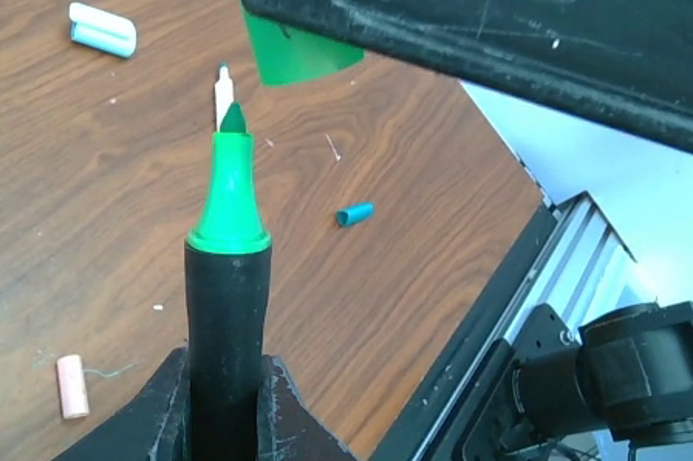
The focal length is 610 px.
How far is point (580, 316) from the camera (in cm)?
58.0
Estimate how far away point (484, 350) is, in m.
0.495
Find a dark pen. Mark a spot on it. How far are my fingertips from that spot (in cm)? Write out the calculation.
Where the fingertips would meet: at (228, 369), depth ≈ 14.8 cm
Dark pen: at (223, 356), depth ≈ 11.2 cm
Forward = object depth - fingertip depth = 11.2 - 14.8 = -3.6 cm
Right of the fingertips ≈ 0.1 cm
Down from the fingertips ≈ -0.8 cm
Distance = √(forward² + right² + down²) = √((-3.6)² + 0.1² + (-0.8)²) = 3.7 cm
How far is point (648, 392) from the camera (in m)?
0.371
